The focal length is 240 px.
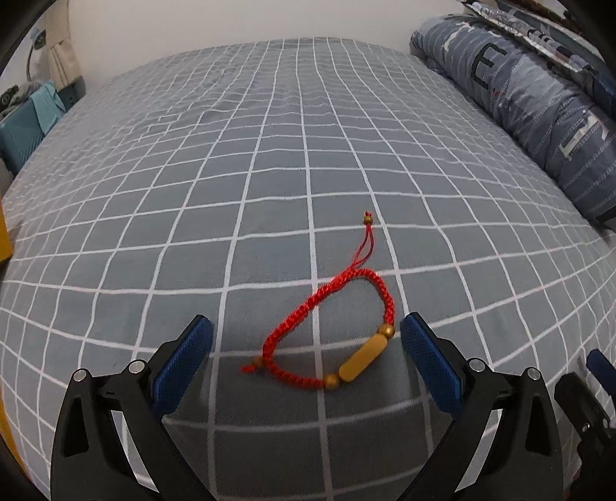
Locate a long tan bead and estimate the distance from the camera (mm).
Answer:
[362,358], 98 mm

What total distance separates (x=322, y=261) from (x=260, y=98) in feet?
1.094

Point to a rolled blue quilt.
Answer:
(539,116)

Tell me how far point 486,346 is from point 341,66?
0.652 m

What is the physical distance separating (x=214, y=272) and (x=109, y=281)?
3.28 inches

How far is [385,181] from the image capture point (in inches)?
7.56

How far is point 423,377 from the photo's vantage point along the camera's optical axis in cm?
8.1

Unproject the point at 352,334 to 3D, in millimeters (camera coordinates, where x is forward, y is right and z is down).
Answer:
(110, 22, 40)

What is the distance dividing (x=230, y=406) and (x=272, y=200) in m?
0.136

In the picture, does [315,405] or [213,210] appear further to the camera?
[213,210]

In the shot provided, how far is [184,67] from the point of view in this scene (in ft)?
1.566

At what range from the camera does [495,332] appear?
105 mm

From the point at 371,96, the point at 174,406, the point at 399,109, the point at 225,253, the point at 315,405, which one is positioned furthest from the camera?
the point at 371,96

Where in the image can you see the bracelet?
[327,328]

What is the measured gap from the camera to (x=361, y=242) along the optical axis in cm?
14.6

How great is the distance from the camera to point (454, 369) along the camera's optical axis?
0.063 meters

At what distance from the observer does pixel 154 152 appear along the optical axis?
22.6 centimetres

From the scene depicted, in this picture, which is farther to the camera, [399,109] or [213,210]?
[399,109]

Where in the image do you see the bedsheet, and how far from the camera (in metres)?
(270, 174), 0.192 metres

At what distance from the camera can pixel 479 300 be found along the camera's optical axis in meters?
0.120

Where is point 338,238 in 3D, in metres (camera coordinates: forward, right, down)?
(0.148, 0.021, -0.009)
